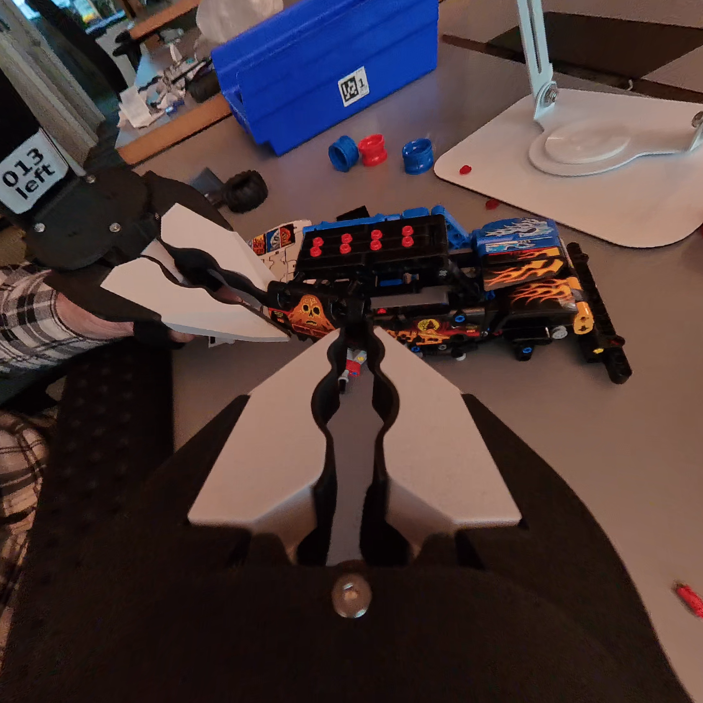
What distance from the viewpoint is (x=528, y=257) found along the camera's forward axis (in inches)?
6.65

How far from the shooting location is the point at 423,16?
1.447 ft

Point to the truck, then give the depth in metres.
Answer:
(453, 282), 0.164 metres

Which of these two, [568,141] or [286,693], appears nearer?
[286,693]

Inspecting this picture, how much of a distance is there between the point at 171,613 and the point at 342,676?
0.082 ft

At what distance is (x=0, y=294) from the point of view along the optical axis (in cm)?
29.7

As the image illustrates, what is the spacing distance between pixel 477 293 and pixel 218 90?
2.453 ft

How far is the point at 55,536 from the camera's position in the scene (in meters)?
0.213

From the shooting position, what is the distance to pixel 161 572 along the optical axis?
5.4 cm

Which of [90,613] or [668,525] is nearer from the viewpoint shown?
[90,613]

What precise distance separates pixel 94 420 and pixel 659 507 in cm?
35.8

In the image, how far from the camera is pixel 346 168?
0.404m

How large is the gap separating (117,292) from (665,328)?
302 mm

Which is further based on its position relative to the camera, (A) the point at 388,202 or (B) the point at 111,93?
(B) the point at 111,93

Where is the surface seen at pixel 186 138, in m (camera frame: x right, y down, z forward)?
(-0.322, -0.415, 0.677)

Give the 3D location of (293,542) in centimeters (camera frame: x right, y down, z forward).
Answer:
(-1.3, 4.2, 7.2)

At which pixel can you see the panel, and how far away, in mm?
[310,310], 161 mm

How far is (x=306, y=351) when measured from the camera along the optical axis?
0.113 meters

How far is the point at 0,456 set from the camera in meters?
0.284
